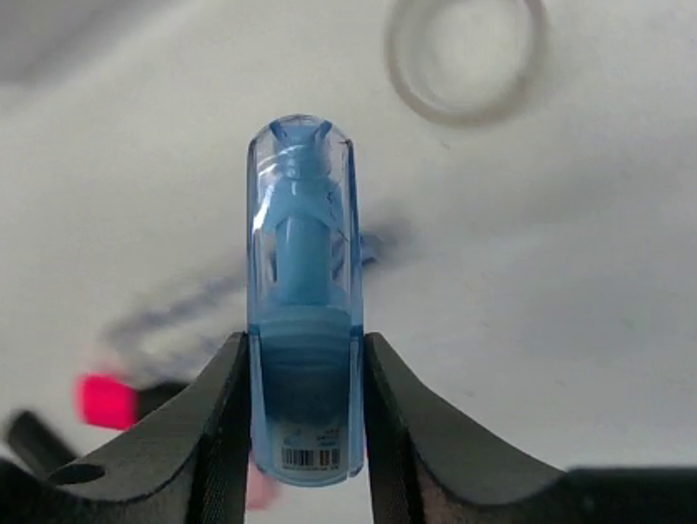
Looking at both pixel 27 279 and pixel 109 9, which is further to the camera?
pixel 27 279

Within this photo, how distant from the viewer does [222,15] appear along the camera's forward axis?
249 mm

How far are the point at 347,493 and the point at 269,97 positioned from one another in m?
0.166

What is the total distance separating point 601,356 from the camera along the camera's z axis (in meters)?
0.229

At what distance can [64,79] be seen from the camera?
28.2 centimetres

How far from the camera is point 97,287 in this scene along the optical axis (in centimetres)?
30.3

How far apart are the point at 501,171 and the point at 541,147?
0.049 feet

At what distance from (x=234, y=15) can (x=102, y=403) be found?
18.0 cm

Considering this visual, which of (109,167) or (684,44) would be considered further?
(109,167)

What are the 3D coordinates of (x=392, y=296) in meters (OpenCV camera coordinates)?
(0.016, 0.013, 0.251)

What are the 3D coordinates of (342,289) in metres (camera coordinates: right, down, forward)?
(-0.001, 0.005, 0.130)

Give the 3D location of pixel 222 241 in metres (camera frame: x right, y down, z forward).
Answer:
(-0.053, -0.009, 0.272)

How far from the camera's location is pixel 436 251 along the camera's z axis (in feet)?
0.790

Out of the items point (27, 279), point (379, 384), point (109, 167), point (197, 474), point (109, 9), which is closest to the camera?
point (197, 474)

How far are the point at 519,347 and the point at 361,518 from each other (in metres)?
0.105

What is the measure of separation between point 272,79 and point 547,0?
10.0 centimetres

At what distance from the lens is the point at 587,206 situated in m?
0.219

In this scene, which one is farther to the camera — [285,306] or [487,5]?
[487,5]

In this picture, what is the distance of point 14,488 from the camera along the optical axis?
3.6 cm

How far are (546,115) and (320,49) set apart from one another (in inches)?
3.27

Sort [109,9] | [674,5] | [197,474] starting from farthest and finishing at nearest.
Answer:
[109,9], [674,5], [197,474]

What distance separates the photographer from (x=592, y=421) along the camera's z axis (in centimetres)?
23.5

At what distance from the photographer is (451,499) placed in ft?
0.201
